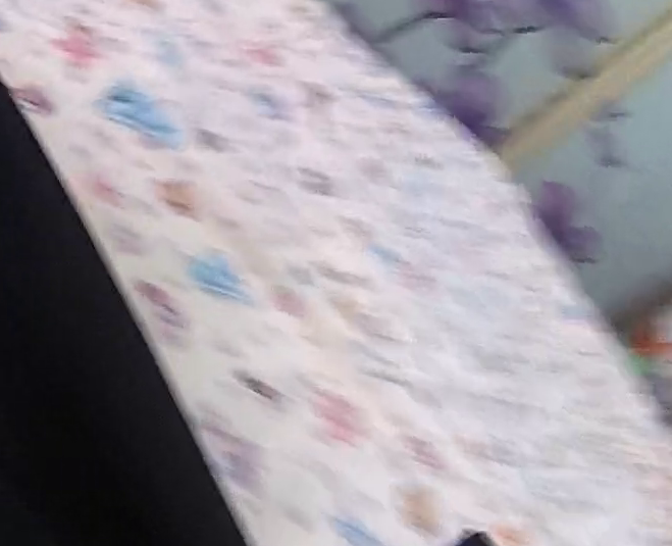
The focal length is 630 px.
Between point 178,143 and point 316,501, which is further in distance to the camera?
point 178,143

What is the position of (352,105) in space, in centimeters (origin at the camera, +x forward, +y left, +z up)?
(76.3, -2.6, 20.8)

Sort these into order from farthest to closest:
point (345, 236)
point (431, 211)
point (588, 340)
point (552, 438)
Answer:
point (588, 340), point (431, 211), point (552, 438), point (345, 236)

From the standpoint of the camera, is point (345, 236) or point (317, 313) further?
point (345, 236)

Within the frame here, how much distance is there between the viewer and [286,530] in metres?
0.267

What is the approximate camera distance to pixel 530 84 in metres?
1.908

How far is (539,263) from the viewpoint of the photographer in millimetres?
1043

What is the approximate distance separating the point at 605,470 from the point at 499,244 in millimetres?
376

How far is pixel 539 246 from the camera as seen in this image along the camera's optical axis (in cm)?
108.5

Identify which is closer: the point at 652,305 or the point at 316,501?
the point at 316,501

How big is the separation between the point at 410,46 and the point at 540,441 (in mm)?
1574

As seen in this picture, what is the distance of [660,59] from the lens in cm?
178.3

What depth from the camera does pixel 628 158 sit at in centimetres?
195.1

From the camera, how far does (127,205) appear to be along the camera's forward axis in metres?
0.311

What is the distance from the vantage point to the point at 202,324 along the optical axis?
305 mm

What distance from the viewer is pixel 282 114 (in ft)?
1.835

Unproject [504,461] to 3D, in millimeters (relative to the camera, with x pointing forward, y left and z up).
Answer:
(489, -143, -149)

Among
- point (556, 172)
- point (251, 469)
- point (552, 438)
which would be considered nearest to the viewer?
point (251, 469)

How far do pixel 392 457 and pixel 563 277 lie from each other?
0.833 meters

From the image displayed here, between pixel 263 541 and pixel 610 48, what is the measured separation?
2005 mm

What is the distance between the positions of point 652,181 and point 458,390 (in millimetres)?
1837

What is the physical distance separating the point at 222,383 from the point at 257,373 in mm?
28

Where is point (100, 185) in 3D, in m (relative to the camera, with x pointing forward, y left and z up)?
(0.303, 0.118, 0.047)
